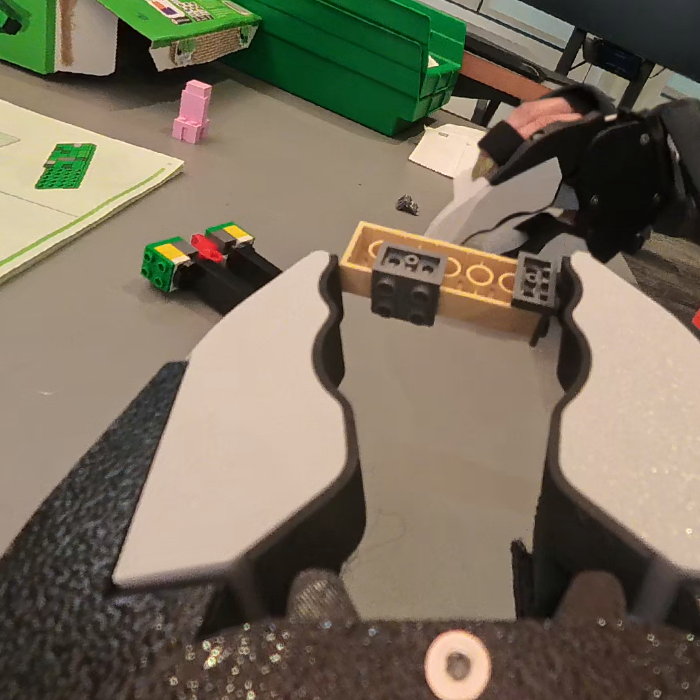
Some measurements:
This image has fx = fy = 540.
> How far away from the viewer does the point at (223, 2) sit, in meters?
About 0.521 meters
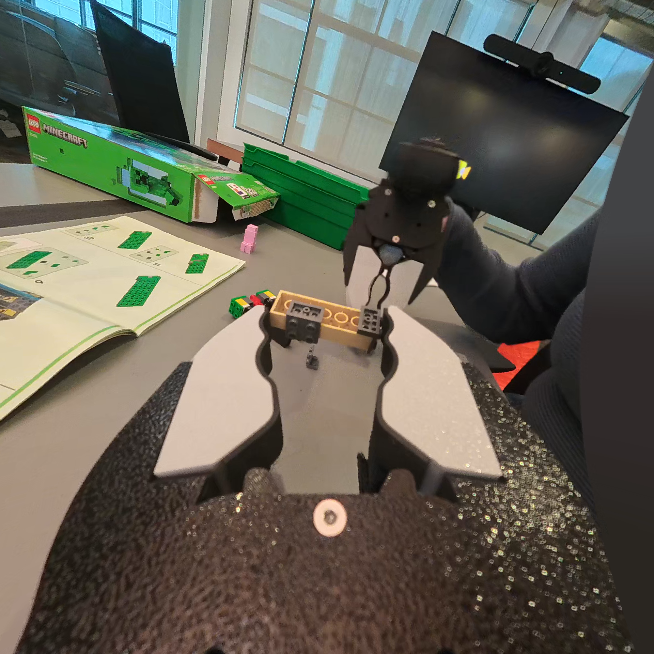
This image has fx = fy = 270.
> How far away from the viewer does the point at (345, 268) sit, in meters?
About 0.269 meters
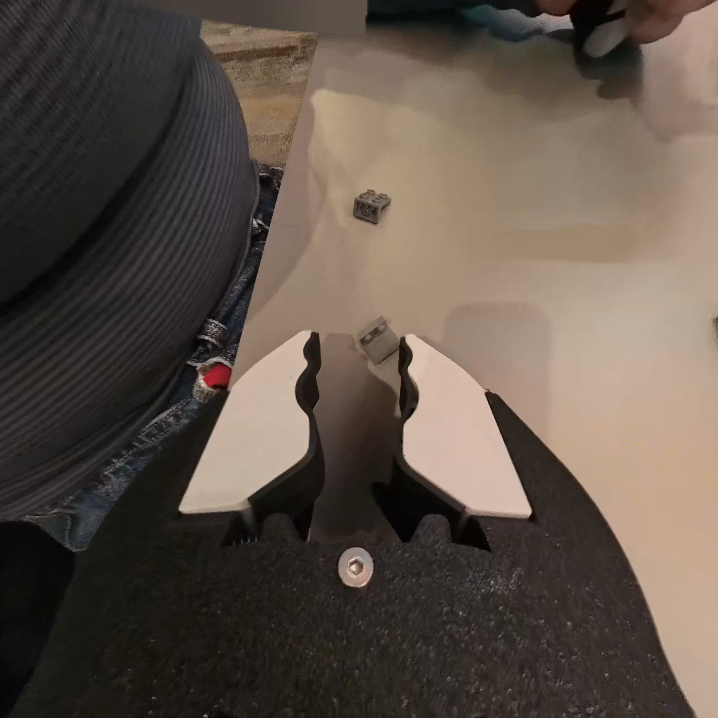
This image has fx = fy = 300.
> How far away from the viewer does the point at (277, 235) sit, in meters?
About 0.183 meters
